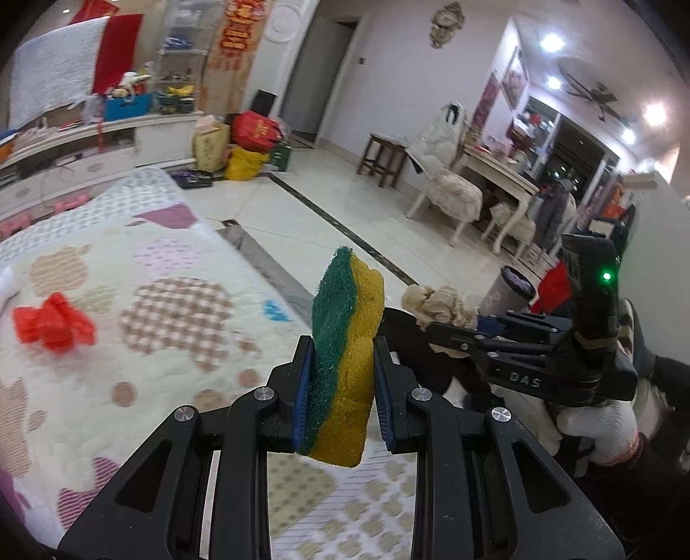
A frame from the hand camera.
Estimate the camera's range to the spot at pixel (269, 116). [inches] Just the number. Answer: 77.2
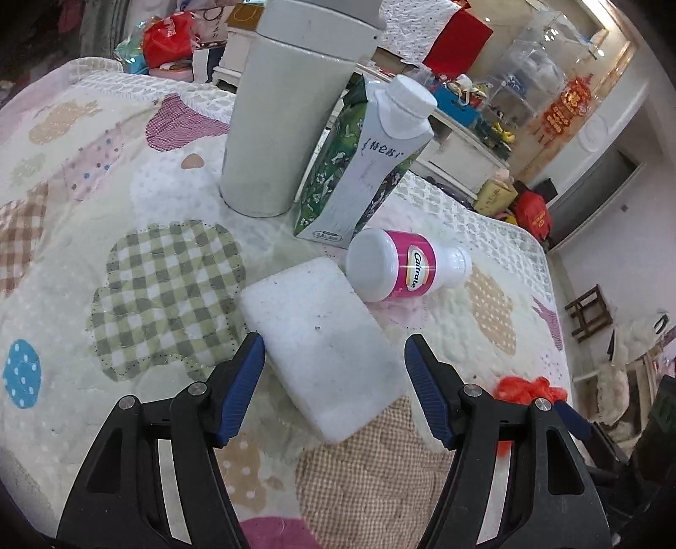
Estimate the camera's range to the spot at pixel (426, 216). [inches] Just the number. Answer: 11.3
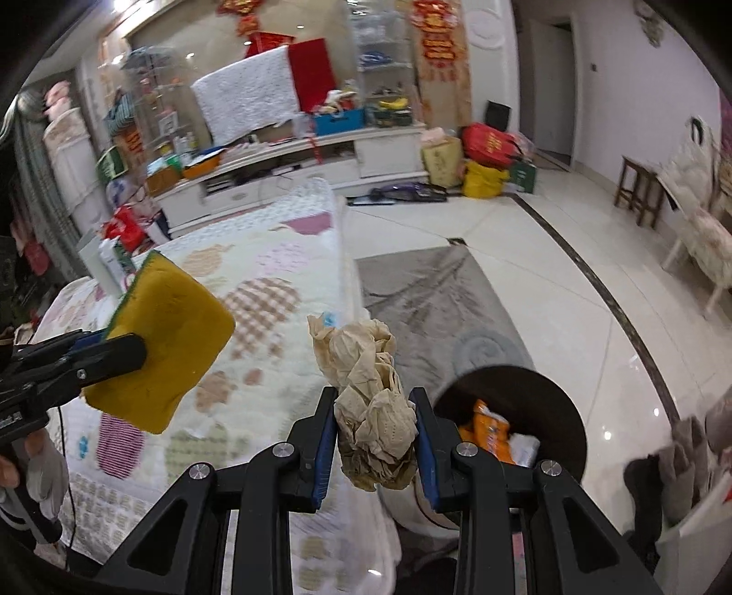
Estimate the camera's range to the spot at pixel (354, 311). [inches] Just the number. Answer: 12.5
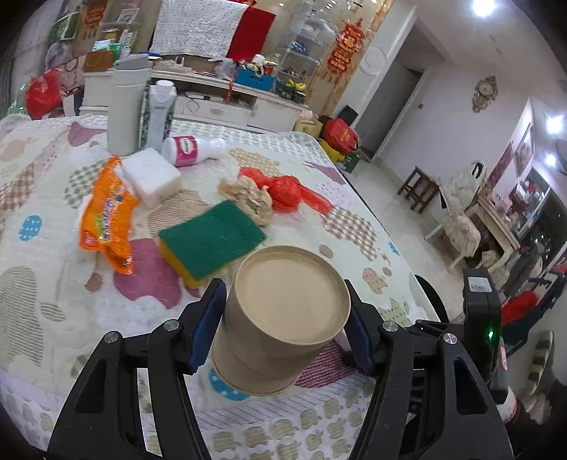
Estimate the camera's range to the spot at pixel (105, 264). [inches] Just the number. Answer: 6.4
